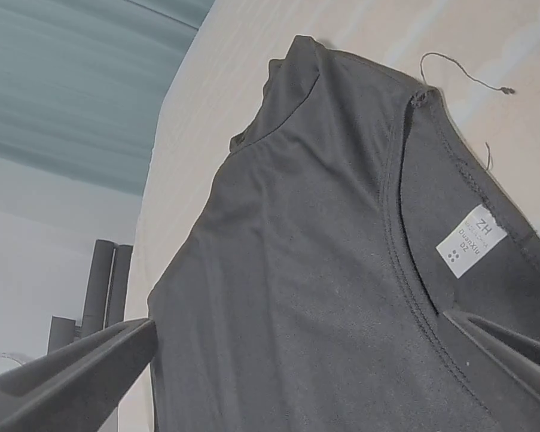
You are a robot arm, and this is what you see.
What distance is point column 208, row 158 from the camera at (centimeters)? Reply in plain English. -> Relative to the camera, point column 208, row 158 sits at a depth of 52 cm.
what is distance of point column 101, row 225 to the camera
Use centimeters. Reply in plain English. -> Seen from the camera, point column 101, row 225 lies at a depth of 234 cm.
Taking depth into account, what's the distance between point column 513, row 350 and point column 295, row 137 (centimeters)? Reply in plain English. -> Going straight from point column 513, row 350 to point column 295, row 137 covers 24 cm.
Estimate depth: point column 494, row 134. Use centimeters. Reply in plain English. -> From where the picture was taken, point column 494, row 134 is about 13 cm away.
